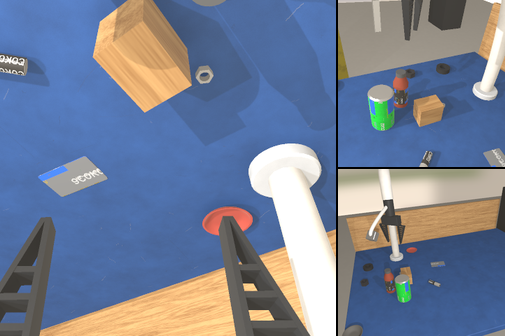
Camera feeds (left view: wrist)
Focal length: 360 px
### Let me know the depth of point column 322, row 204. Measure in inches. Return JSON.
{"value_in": 22.6}

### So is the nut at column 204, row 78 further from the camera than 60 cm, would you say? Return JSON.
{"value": false}

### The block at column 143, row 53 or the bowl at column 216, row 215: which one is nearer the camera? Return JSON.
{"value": "block"}

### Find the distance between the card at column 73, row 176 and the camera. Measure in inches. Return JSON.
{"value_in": 20.0}

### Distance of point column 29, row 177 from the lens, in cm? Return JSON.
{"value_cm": 50.7}

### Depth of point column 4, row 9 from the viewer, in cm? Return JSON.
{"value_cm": 33.2}

